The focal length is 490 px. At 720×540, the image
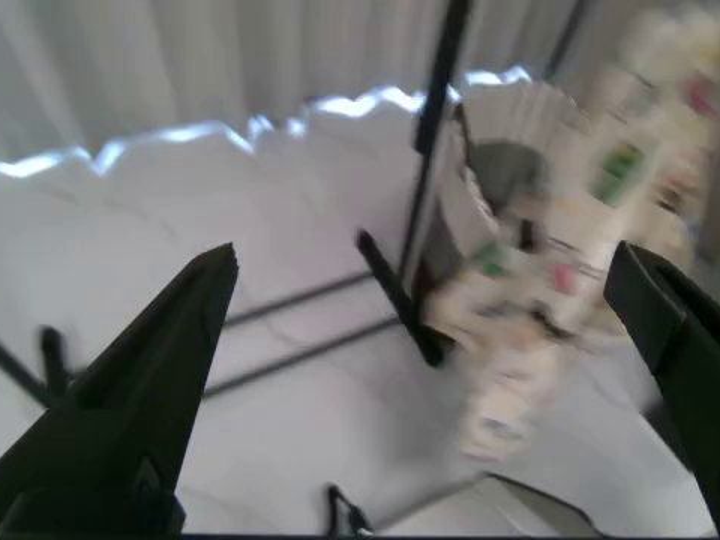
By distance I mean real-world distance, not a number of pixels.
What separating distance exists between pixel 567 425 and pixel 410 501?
15.11 inches

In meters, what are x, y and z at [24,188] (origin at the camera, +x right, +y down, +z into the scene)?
(-0.844, -0.207, 1.270)

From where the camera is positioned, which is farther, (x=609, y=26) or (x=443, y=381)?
(x=609, y=26)

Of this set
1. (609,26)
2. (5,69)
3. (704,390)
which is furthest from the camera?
(609,26)

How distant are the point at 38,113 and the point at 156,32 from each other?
35.2 centimetres

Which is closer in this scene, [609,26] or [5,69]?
[5,69]

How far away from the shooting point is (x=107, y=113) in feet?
4.316

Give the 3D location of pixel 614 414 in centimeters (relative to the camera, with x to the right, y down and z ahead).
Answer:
(56.0, 31.9, 104.2)

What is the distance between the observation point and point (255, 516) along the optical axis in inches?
33.70

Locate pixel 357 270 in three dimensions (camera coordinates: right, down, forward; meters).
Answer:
(-0.002, 0.003, 1.224)

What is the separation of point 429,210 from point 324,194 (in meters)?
0.457

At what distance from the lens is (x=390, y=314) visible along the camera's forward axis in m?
1.148

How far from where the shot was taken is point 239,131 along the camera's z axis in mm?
1476

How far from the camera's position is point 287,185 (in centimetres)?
139.2

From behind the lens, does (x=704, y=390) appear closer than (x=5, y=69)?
Yes

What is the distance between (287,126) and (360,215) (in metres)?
0.428

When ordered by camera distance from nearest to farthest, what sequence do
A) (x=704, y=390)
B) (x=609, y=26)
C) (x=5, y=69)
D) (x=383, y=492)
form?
(x=704, y=390), (x=383, y=492), (x=5, y=69), (x=609, y=26)

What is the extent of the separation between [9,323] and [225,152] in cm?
69.3

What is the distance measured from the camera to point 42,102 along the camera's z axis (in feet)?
3.955

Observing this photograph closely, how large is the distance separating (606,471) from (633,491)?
0.195 feet

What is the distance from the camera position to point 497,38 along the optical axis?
5.528 feet

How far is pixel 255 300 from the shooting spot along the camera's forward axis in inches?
44.99

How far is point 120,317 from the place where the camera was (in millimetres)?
1079
